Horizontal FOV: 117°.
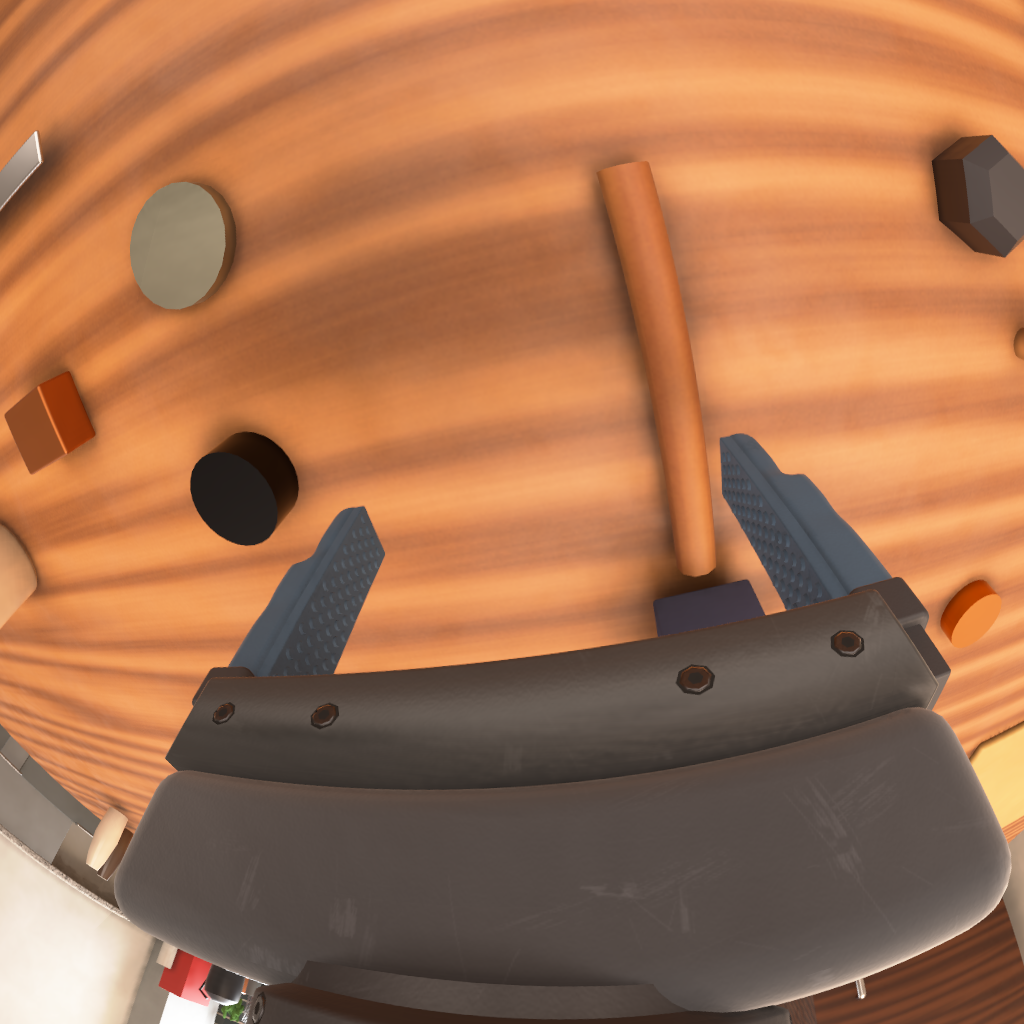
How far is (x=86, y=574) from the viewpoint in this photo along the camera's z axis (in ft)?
0.85

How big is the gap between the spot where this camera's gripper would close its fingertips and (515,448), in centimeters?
5.0

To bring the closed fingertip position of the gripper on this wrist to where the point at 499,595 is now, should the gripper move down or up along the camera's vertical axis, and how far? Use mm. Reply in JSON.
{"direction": "down", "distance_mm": 43}

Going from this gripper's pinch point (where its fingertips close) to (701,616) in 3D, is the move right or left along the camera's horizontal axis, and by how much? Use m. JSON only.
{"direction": "right", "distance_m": 0.069}

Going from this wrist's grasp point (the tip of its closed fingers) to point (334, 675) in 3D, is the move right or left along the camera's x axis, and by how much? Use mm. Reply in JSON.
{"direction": "left", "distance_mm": 36}

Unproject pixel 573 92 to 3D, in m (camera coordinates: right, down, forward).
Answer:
(0.021, -0.141, 0.127)

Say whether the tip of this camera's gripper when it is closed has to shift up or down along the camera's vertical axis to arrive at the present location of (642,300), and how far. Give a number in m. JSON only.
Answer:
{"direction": "up", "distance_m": 0.065}

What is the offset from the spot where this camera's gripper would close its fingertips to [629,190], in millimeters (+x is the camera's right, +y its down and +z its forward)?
(27, -96, -22)

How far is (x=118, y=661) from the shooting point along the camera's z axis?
0.30 m

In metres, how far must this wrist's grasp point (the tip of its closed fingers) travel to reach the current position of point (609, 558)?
0.08

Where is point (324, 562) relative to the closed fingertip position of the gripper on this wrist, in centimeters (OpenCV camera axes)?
(-6.0, 1.8, -2.2)

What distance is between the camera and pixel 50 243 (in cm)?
15.0

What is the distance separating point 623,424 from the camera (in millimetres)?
189

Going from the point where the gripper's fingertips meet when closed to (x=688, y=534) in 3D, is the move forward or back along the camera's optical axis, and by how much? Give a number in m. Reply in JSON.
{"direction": "forward", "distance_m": 0.040}

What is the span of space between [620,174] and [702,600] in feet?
0.55

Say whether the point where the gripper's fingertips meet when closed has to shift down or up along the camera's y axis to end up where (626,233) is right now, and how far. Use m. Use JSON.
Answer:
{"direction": "up", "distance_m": 0.084}

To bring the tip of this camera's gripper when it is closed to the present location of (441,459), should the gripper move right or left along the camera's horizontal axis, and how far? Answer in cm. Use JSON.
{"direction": "left", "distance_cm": 3.7}

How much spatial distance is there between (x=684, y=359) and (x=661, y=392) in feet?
0.05

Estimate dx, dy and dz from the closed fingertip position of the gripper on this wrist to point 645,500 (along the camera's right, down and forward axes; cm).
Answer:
(4.7, -0.1, 5.2)
